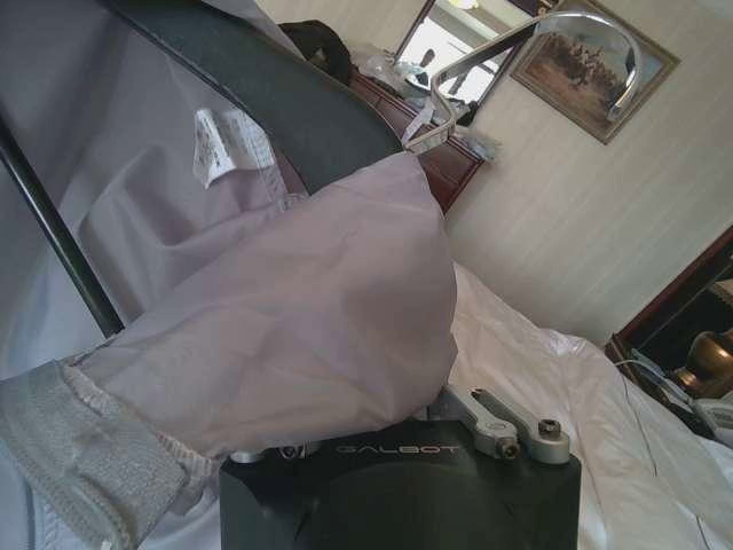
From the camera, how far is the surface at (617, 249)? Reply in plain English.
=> The surface at (617, 249) sits 3199mm from the camera.
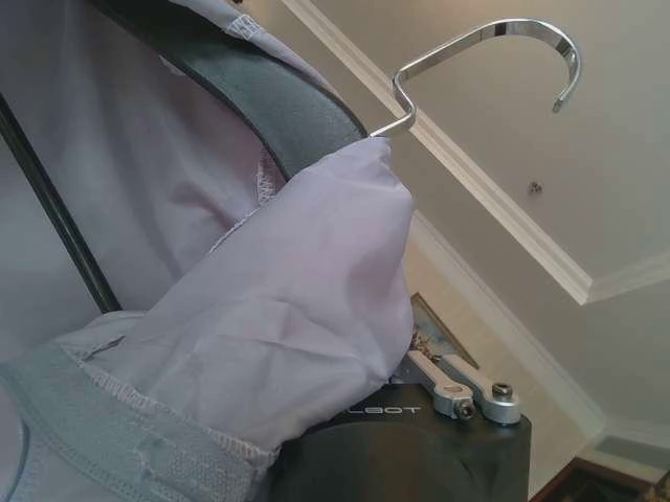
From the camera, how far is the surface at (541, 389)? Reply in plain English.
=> The surface at (541, 389) sits 3144mm from the camera.
